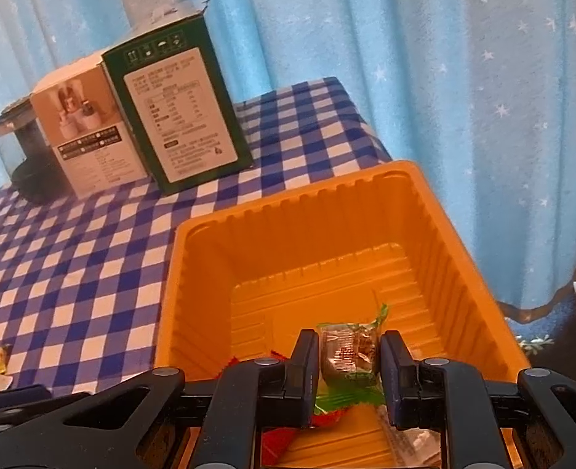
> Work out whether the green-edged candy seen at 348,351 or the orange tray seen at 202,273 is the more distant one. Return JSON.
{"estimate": "orange tray"}
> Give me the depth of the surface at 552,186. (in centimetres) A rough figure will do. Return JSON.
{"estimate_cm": 82}
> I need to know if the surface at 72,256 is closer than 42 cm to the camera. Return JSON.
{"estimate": false}
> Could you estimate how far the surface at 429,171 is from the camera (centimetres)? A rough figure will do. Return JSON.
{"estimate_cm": 91}
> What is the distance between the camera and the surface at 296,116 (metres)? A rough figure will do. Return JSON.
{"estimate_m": 0.67}
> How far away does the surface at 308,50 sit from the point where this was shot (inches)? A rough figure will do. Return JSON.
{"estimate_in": 30}
